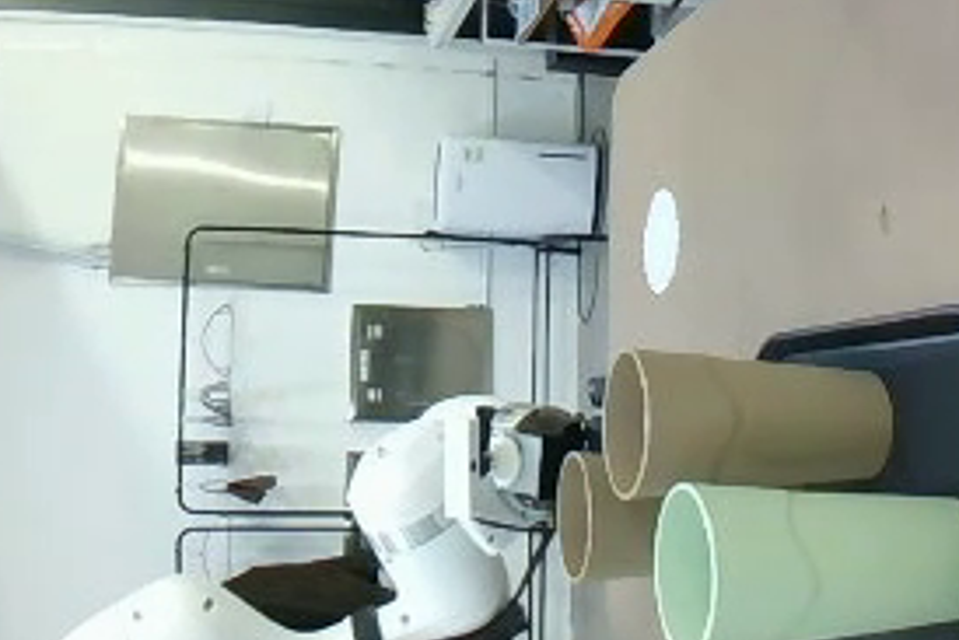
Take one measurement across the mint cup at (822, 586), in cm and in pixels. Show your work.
Real size ≈ 7.1 cm
Endpoints: (822, 494), (822, 638)
Size in the image = 638 − 494 = 144 px
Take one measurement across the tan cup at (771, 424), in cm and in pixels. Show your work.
Real size ≈ 16.9 cm
Endpoints: (607, 424), (890, 424)
Size in the image = 890 − 607 = 283 px
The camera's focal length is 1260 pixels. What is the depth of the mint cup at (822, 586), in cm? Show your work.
Depth = focal length × real size ÷ size in the image = 1260 × 7.1 ÷ 144 = 62.1 cm
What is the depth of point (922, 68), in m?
0.716
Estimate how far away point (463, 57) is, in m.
4.698
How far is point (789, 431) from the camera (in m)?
0.705
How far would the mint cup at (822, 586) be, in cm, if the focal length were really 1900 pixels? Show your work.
Depth = focal length × real size ÷ size in the image = 1900 × 7.1 ÷ 144 = 93.7 cm
